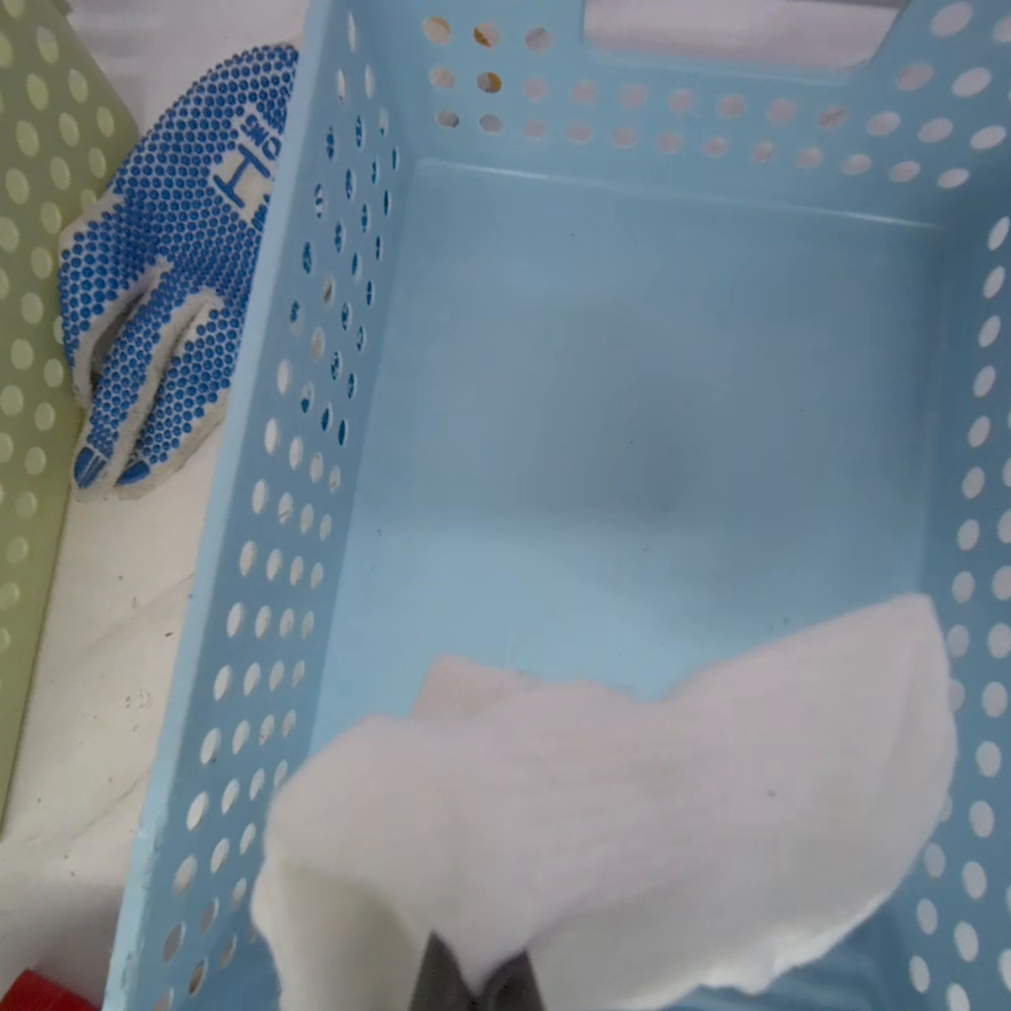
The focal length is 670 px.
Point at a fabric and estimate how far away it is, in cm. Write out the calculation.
Position in the image: (159, 254)
Edge pixels: (107, 489), (195, 83)
Apparent span = sqrt((195 - 107)^2 + (489 - 83)^2) = 415 px
Actual span ≈ 14.4 cm
Depth = focal length * actual span / apparent span = 670 * 14.4 / 415 = 23.2 cm
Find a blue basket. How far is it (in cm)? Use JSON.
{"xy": [773, 344], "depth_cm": 22.8}
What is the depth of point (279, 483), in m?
0.18
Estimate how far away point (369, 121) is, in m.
0.20
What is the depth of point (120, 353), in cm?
23.7
